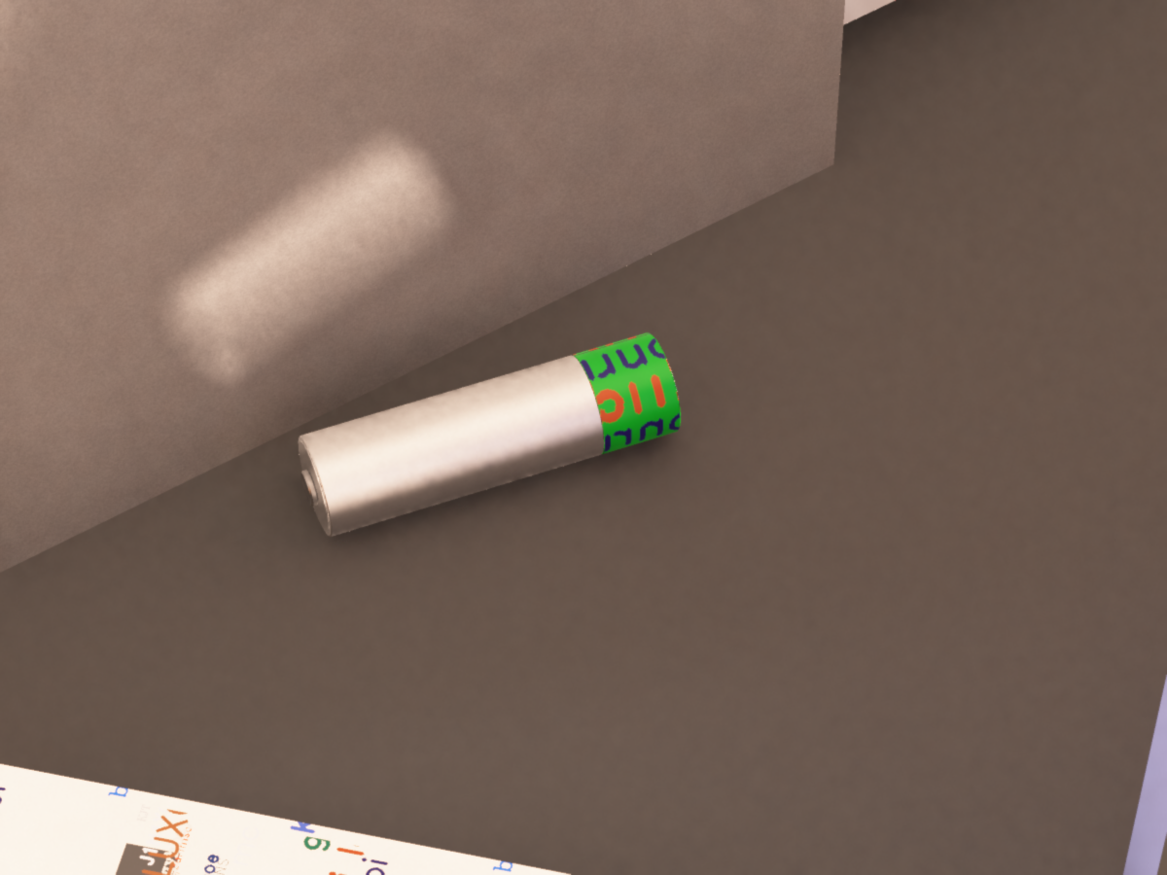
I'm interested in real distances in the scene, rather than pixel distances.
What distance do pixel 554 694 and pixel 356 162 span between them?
0.095 m

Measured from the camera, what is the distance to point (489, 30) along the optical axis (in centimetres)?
58.3

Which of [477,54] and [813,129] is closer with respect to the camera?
[477,54]

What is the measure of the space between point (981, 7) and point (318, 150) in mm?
170

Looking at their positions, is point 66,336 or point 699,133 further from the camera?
point 699,133

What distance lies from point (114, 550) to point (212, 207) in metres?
0.072

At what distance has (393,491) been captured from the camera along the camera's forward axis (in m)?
0.605

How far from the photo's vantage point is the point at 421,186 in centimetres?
60.2

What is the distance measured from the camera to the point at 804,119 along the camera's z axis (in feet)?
2.138

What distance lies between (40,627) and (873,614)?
14.3cm

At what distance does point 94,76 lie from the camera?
538 mm

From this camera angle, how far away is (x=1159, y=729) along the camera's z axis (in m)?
0.520

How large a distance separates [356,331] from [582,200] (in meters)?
0.047

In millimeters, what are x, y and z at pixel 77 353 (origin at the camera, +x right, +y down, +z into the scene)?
(-83, -14, 582)

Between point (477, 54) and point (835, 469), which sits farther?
point (835, 469)

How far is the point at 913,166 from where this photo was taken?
2.188 ft

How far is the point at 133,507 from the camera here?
2.032 feet

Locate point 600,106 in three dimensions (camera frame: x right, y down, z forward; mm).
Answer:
(3, -58, 614)

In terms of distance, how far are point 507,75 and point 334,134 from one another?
3.4cm

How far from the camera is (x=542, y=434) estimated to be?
610mm

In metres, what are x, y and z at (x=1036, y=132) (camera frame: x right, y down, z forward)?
(0.086, -0.058, 0.672)
